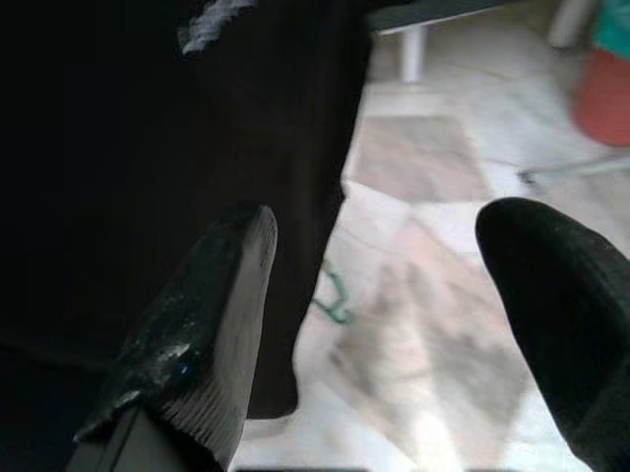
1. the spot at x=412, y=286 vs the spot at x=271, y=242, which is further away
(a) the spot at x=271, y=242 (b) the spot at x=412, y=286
b
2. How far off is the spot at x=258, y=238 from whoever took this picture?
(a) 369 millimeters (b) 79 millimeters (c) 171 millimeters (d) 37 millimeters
b
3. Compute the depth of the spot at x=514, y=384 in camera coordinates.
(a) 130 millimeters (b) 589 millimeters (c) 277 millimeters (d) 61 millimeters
b
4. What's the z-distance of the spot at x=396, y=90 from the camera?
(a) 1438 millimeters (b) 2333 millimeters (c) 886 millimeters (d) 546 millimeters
c
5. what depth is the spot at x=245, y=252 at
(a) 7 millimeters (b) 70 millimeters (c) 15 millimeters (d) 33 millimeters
b
